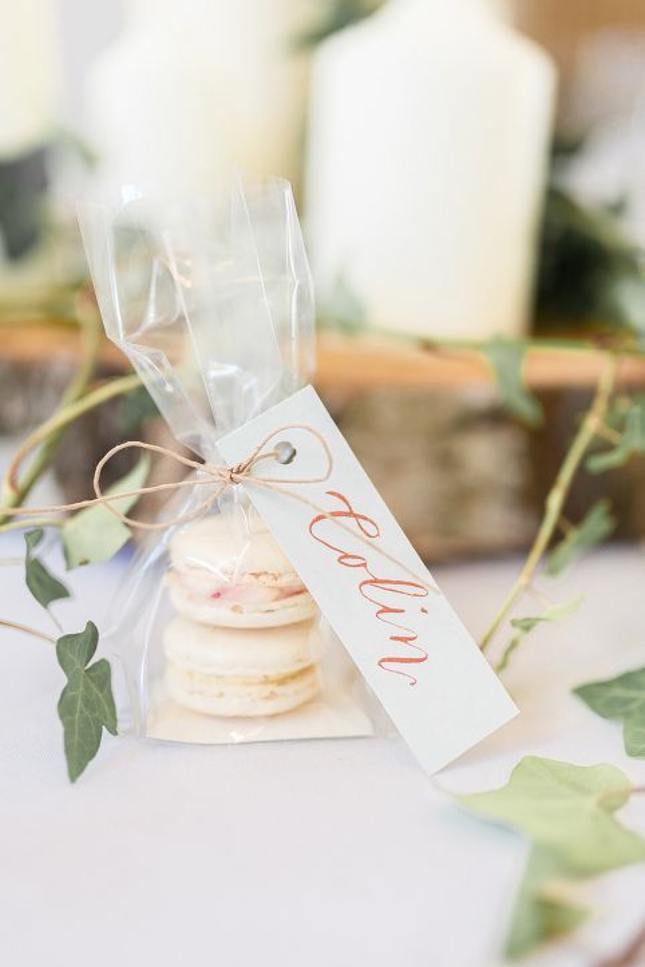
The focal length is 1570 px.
the transparent plastic favor bag length estimate (mm): 152
closest to lens, the ivy stem at (557, 496) or the stack of macaron at (238, 621): stack of macaron
bigger in real life the paper gift tag or the macaron shell at (241, 649): paper gift tag
the stack of macaron at (238, 621) span across (mm): 42
